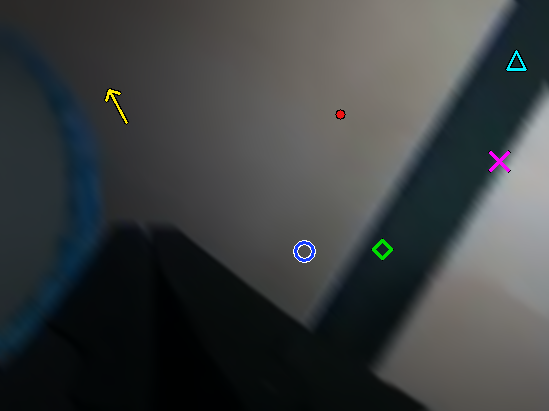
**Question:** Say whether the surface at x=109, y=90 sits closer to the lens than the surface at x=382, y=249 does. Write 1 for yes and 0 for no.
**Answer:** 0

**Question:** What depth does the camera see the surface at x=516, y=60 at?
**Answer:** 132 millimeters

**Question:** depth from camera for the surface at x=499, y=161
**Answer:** 128 millimeters

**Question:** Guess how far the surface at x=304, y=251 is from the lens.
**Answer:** 155 millimeters

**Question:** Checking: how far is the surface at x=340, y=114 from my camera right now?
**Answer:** 157 millimeters

